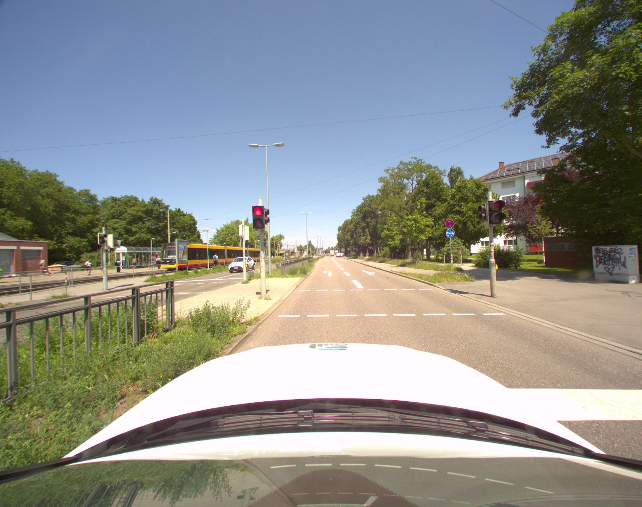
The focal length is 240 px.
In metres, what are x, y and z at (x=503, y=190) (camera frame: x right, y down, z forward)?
(32.81, -11.31, 44.37)

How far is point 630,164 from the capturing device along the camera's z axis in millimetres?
9584

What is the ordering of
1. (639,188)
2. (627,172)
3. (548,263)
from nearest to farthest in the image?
(627,172) < (639,188) < (548,263)

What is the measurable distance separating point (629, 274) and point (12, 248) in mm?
41380

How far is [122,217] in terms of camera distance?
168ft

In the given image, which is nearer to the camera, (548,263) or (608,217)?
(608,217)

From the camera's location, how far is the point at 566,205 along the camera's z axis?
1205 centimetres

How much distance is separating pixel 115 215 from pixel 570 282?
70.2 meters

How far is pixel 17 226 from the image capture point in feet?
137

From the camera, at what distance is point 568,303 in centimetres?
626

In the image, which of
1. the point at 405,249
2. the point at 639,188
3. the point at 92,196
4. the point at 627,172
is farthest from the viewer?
the point at 92,196

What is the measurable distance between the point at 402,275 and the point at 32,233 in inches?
2692

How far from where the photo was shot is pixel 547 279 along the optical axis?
33.9 feet

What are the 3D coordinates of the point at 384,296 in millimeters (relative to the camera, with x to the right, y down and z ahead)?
(2035, 1509, 8254)

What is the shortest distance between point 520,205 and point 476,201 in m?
6.79

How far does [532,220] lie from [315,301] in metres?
29.3

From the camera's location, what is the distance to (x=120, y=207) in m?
52.9

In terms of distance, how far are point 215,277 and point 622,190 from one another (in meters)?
23.1

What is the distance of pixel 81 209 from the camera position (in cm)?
6468

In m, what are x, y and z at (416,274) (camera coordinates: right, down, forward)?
(5.57, 1.38, 14.68)

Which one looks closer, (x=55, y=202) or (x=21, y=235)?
(x=21, y=235)

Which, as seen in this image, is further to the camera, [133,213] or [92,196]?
[92,196]

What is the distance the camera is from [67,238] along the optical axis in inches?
2347
